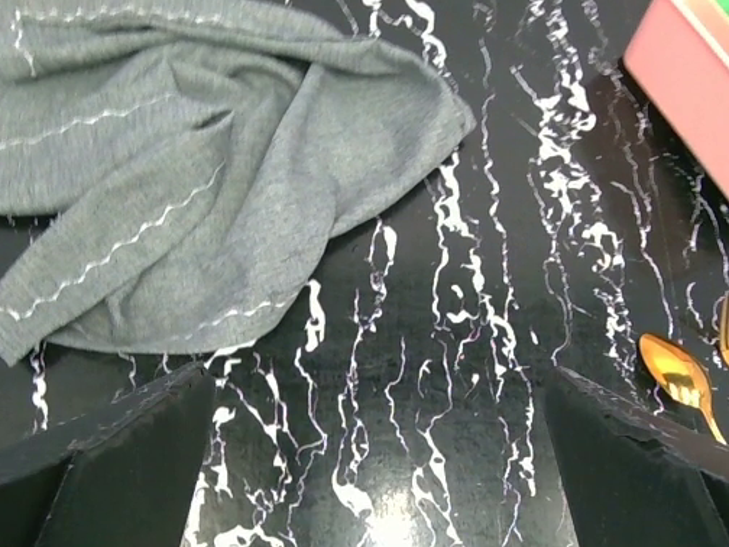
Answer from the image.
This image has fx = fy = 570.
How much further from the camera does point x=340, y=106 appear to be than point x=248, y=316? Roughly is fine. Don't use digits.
ten centimetres
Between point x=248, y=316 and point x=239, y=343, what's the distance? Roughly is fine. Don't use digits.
two centimetres
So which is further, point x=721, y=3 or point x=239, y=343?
point x=721, y=3
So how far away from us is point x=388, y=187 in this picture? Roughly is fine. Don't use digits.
forty-three centimetres
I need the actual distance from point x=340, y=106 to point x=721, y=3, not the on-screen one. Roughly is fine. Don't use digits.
thirty-five centimetres
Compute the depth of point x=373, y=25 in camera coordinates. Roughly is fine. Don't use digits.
fifty-one centimetres
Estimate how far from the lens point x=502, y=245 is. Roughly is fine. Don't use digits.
forty-five centimetres
